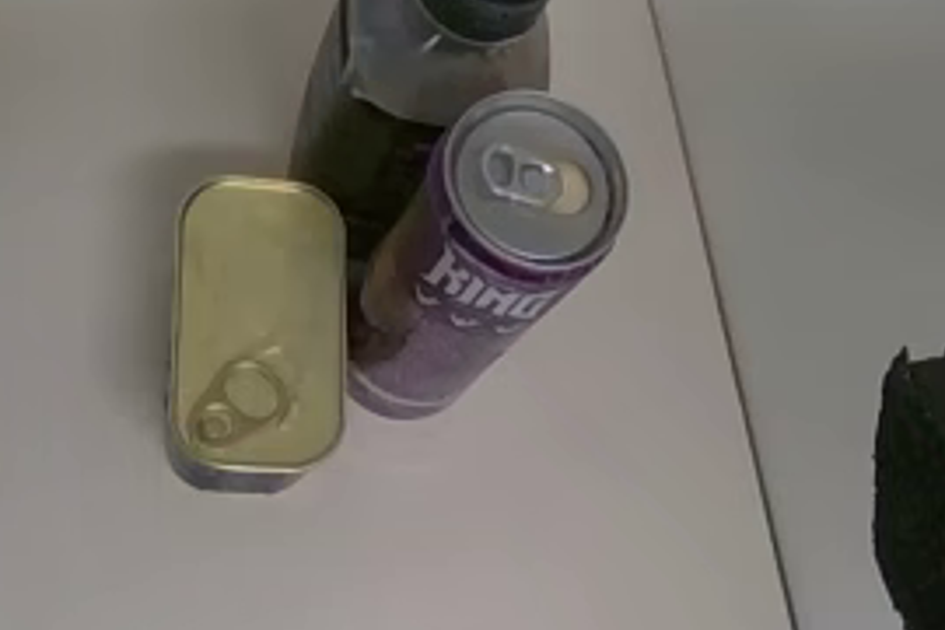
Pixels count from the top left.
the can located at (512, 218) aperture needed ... 0.049 metres.
